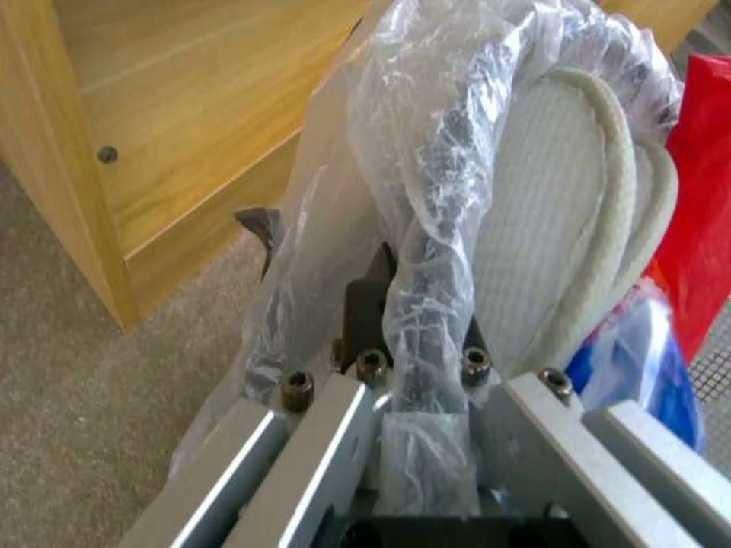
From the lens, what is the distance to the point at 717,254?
0.160 m

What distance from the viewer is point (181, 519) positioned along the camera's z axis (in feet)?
0.211

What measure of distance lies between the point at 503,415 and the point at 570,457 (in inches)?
0.82

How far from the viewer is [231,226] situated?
0.381m

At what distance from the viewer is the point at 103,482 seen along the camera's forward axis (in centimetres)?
29.6

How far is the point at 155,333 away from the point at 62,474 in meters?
0.106

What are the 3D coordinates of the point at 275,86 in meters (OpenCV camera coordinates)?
(-0.092, -0.148, 0.384)

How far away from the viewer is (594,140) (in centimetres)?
14.4

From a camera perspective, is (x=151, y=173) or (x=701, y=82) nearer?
(x=701, y=82)

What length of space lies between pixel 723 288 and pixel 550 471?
0.495ft

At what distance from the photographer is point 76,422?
30.5 centimetres

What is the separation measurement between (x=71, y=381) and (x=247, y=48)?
0.950ft

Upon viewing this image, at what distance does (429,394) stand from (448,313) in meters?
0.019

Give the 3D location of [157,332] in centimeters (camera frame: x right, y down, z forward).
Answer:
(-19.6, 4.0, 35.0)

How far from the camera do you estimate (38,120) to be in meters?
0.197

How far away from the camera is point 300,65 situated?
1.339 ft

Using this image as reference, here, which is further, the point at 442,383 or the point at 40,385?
the point at 40,385

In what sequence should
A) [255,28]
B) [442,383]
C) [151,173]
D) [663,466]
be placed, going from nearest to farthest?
1. [663,466]
2. [442,383]
3. [151,173]
4. [255,28]

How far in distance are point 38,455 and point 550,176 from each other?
38.5cm

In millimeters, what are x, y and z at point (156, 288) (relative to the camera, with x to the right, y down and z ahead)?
(-189, 8, 335)

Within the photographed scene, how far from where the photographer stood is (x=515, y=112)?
0.154 metres

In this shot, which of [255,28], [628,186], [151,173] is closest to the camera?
[628,186]
